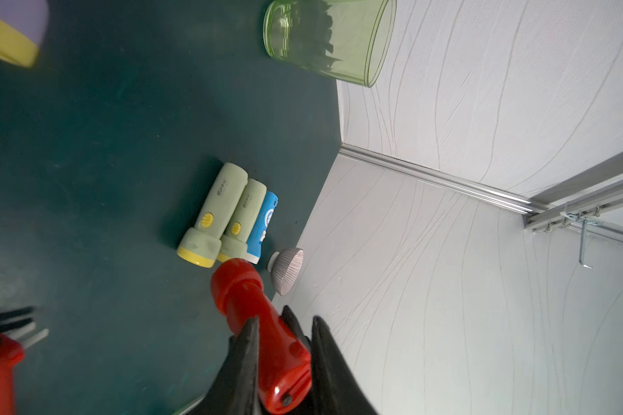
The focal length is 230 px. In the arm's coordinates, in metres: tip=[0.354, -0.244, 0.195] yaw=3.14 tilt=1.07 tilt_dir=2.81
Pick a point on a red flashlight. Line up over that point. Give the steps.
Red flashlight: pixel (236, 286)
Spot straight below the gripper: (59, 182)
Error right in the picture: about 0.032 m
Error up in the picture: about -0.083 m
Picture right, in the arm's axes = (cos(yaw), sin(yaw)) = (cos(3.14), sin(3.14)) = (-1.000, 0.002)
Picture up, in the arm's axes = (-sin(yaw), cos(yaw)) = (-0.002, -1.000)
Move = error right * picture right + error up * picture up = 0.032 * (-1.000, 0.002) + (-0.083) * (-0.002, -1.000) = (-0.032, 0.083) m
Goal = tip + move = (0.354, -0.244) + (-0.032, 0.083) = (0.322, -0.161) m
Length of the move = sqrt((-0.032)^2 + 0.083^2) = 0.089 m
Lined up already (within 0.02 m)? 0.089 >= 0.02, so no
